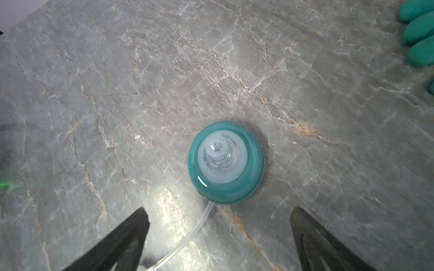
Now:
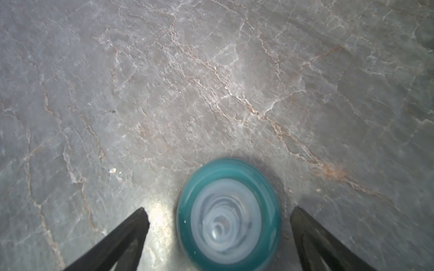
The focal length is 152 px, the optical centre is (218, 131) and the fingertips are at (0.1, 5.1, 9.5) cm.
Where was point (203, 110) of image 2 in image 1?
[206, 89]
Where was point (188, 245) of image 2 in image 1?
[195, 178]
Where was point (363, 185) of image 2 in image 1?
[329, 137]
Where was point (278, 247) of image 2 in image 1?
[263, 183]
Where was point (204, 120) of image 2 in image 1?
[207, 95]
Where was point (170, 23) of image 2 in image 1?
[178, 21]
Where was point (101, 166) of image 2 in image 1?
[128, 134]
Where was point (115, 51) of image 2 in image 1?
[134, 46]
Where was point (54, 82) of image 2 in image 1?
[87, 73]
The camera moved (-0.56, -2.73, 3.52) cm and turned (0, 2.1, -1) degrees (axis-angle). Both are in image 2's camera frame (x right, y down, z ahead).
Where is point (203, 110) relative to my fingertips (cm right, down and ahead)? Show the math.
Match in image 1: (206, 89)
Lens distortion: small
Corrected for the turn = (206, 89) rotated by (0, -2.1, 1) degrees = (201, 89)
Shift in y = 89 - 110 = -21 px
Pixels from centre = 89 - 131 = -42 px
Depth = (focal length * move down - pixels from centre * move ahead) / shift = (152 * (-2.73) - (-42) * 3.52) / (-21) = (-414.96 - (-147.84)) / (-21) = -267.12 / (-21) = 12.7 cm
Right of the camera: about -1.3 cm
Down from the camera: about -1.6 cm
From the fingertips = (right, down, depth) - fingertips = (-1.3, -1.6, 12.7) - (0.1, 5.1, 9.5) = (-1.4, -6.7, 3.2) cm
Between the fingers? no
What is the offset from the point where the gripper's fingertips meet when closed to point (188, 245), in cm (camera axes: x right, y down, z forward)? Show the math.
Match in image 1: (195, 178)
Lens distortion: small
Corrected for the turn = (195, 178) rotated by (0, -2.1, 1) degrees = (188, 178)
Shift in y = 178 - 245 = -67 px
Pixels from centre = 178 - 131 = 47 px
Depth = (focal length * move down - pixels from centre * move ahead) / shift = (152 * (-2.73) - 47 * 3.52) / (-67) = (-414.96 - 165.44) / (-67) = -580.4 / (-67) = 8.7 cm
Right of the camera: about -1.7 cm
Down from the camera: about 6.1 cm
From the fingertips = (right, down, depth) - fingertips = (-1.7, 6.1, 8.7) - (0.1, 5.1, 9.5) = (-1.8, 1.0, -0.8) cm
Between the fingers? yes
